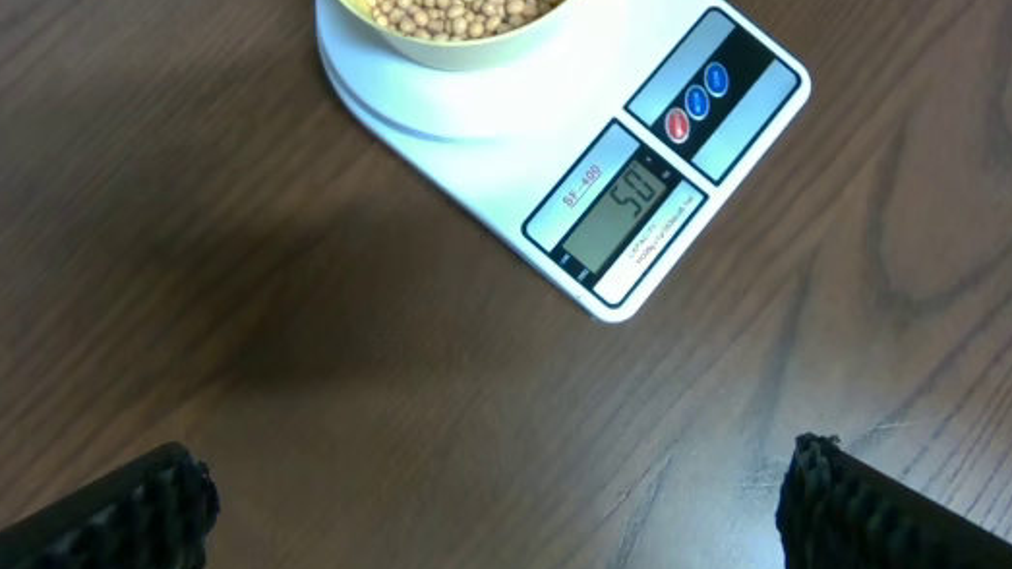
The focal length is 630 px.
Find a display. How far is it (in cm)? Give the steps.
Position in the image: (635, 192)
Edge pixels: (579, 260), (652, 172)
Size in pixels = √((652 - 579)² + (260 - 172)²) = 114 px
Real size ≈ 5.1 cm
Distance from the camera = focal length × real size / size in pixels = 630 × 5.1 / 114 = 28.2 cm
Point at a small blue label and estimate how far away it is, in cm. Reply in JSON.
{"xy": [716, 74], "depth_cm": 28.6}
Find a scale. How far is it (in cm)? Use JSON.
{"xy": [593, 144], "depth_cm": 27.9}
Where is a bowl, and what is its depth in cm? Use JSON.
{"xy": [442, 59], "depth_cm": 24.9}
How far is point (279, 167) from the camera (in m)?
0.308
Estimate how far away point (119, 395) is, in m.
0.289
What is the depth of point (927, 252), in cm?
28.3
